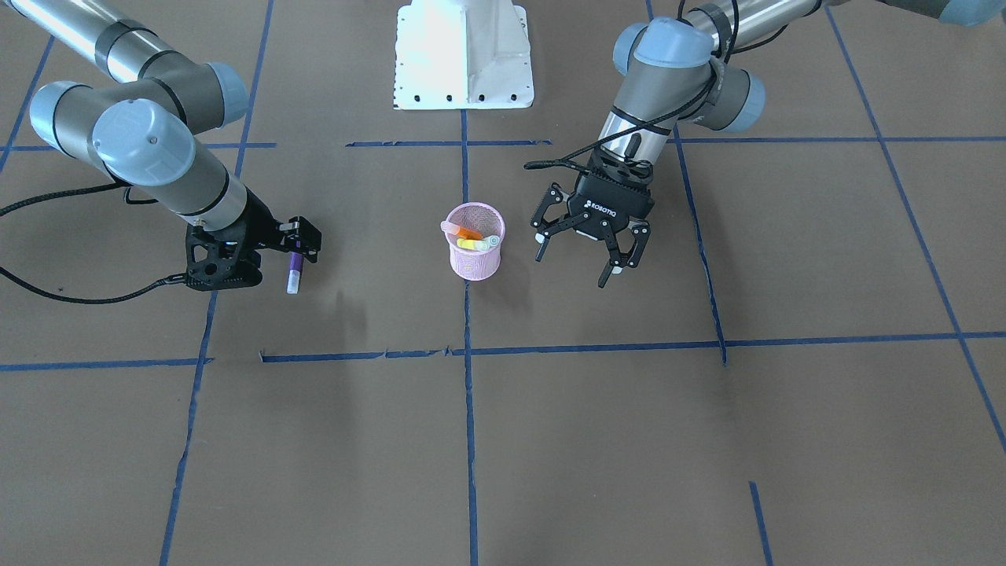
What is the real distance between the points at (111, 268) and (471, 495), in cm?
67.4
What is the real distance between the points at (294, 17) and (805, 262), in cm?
108.3
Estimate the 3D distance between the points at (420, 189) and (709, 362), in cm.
56.0
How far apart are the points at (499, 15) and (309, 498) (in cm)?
85.3
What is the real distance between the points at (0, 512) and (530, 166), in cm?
91.5
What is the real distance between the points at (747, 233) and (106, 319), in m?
1.049
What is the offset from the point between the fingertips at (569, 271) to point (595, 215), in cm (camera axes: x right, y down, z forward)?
2.7, -6.9, -5.3
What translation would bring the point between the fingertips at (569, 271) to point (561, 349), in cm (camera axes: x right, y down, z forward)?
0.0, 11.8, 10.1
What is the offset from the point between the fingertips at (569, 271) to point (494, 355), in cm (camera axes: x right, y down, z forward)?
-10.4, 12.7, 9.5
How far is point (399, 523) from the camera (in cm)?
73.1
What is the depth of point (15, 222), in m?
0.887
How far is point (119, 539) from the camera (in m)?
0.713
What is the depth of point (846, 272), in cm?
92.4
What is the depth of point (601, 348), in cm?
84.7
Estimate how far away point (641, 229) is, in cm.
68.3
